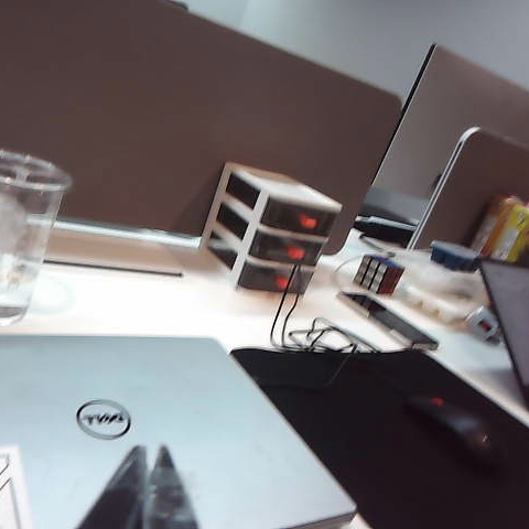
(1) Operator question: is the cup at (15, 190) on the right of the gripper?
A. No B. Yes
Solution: A. No
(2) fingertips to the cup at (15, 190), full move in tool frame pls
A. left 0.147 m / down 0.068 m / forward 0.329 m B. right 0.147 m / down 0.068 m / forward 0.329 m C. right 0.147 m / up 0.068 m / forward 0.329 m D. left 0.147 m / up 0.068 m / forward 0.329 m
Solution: A. left 0.147 m / down 0.068 m / forward 0.329 m
